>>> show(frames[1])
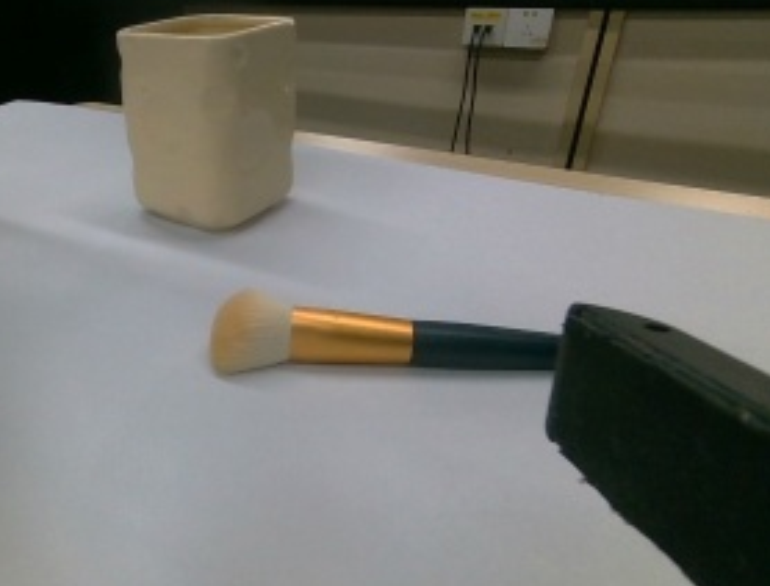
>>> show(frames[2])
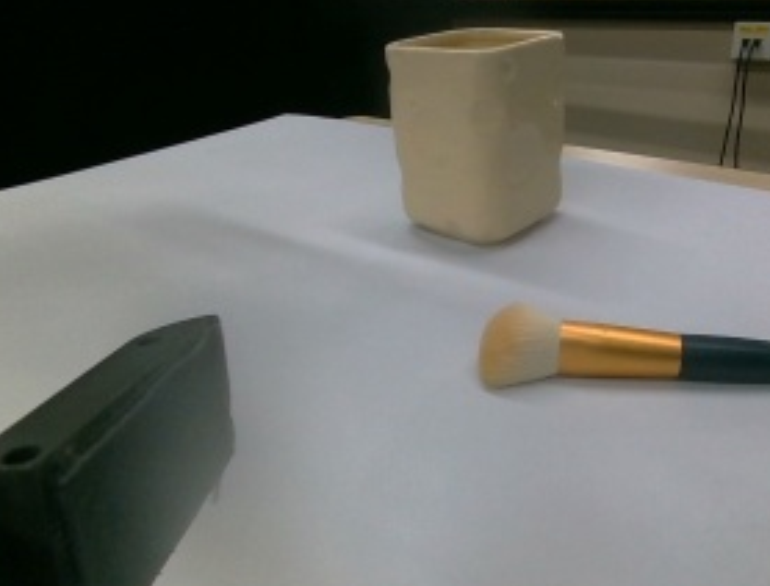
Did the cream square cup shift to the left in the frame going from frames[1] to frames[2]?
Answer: no
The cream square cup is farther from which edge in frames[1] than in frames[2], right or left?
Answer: right
